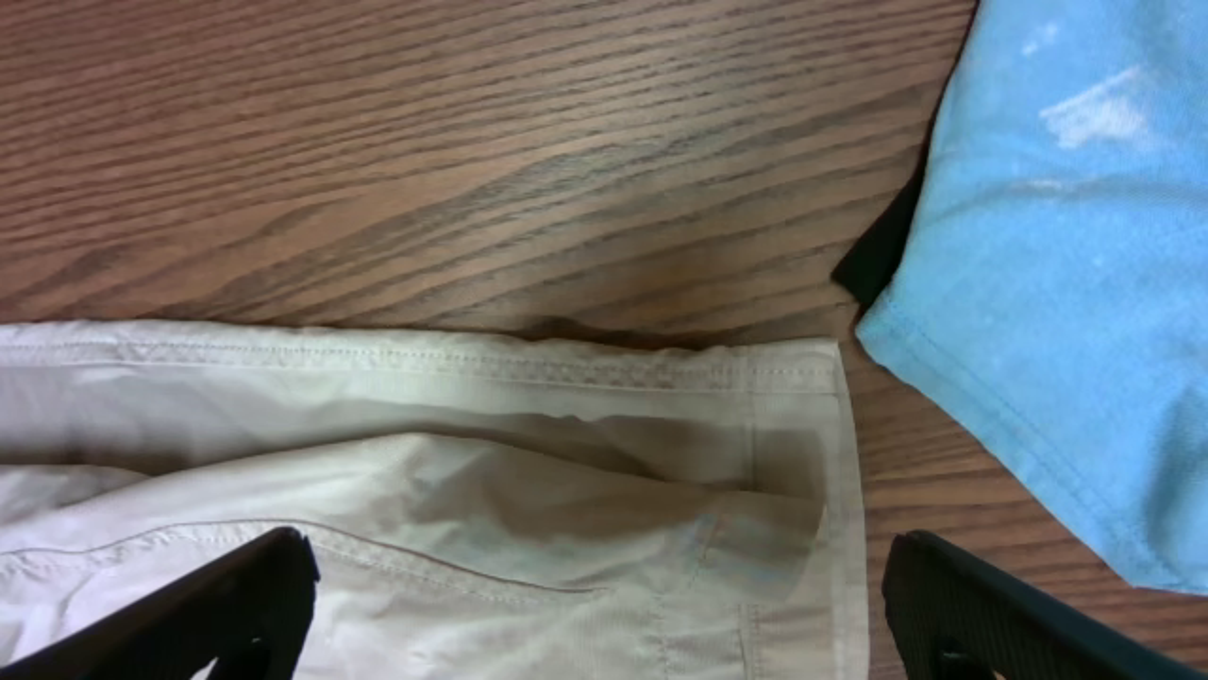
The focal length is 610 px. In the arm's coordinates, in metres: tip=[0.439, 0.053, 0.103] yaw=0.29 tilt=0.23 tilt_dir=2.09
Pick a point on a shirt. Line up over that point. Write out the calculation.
Shirt: pixel (1057, 248)
Spot straight below the gripper: (617, 377)
Offset right in the image ≈ 0.122 m
Offset up in the image ≈ 0.045 m
Image right, in the arm's axes = (cos(yaw), sin(yaw)) = (cos(0.29), sin(0.29)) = (0.958, 0.286)
Image up, in the arm's axes = (-sin(yaw), cos(yaw)) = (-0.286, 0.958)
Move = offset right × image right + offset up × image up = 0.122 × (0.958, 0.286) + 0.045 × (-0.286, 0.958) = (0.104, 0.078) m
Goal = tip + move = (0.439, 0.053) + (0.104, 0.078) = (0.543, 0.131) m
Distance to move = √(0.104² + 0.078²) = 0.130 m
Lined up before moving (within 0.02 m)? 0.130 ≥ 0.02, so no
